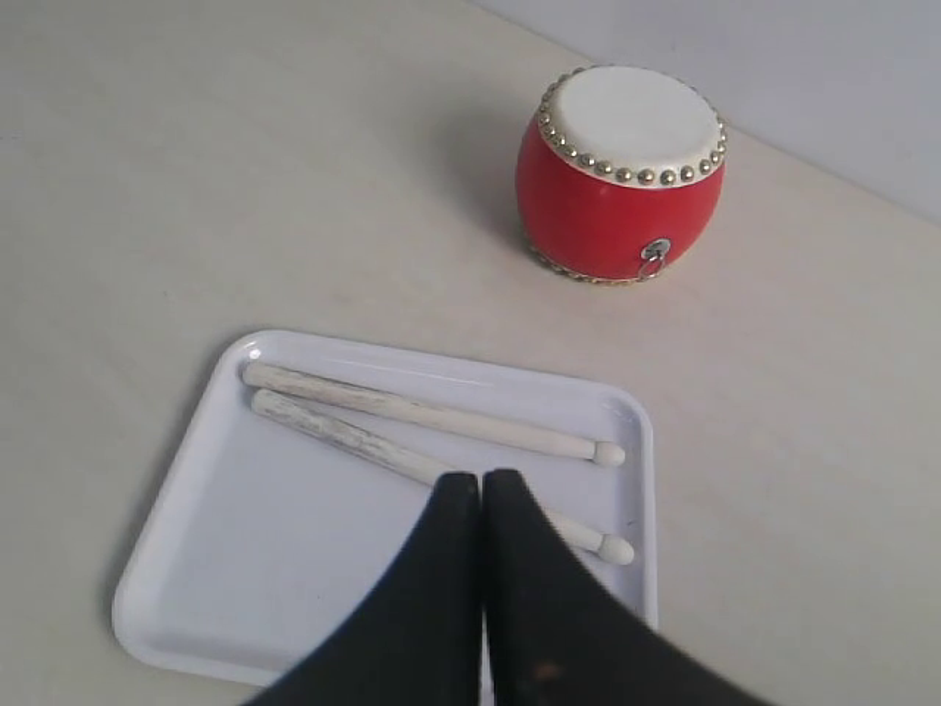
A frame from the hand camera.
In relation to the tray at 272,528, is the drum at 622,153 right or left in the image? Right.
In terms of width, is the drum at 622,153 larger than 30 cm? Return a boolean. False
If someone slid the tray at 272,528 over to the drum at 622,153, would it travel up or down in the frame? Up.
